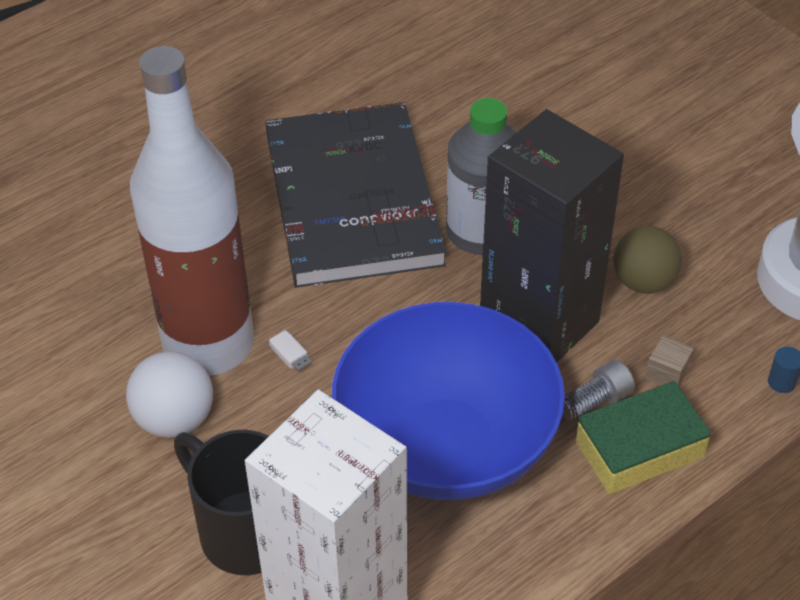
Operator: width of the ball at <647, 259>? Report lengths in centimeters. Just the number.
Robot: 6
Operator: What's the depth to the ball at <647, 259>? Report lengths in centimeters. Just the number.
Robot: 124
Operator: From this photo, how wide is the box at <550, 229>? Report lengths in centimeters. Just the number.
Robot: 10
